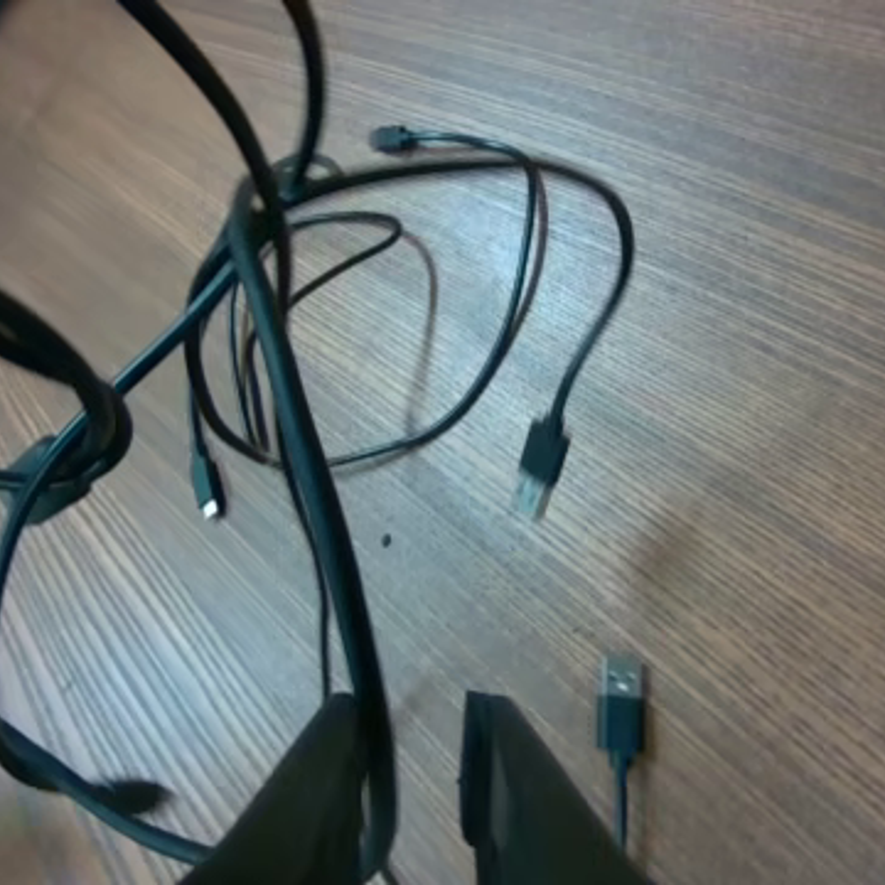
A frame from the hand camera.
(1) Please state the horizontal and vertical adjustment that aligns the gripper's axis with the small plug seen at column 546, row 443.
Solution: right: 45 millimeters, then down: 54 millimeters
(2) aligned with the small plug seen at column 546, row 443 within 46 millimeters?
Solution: no
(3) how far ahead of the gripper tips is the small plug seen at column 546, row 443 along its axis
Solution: 201 millimeters
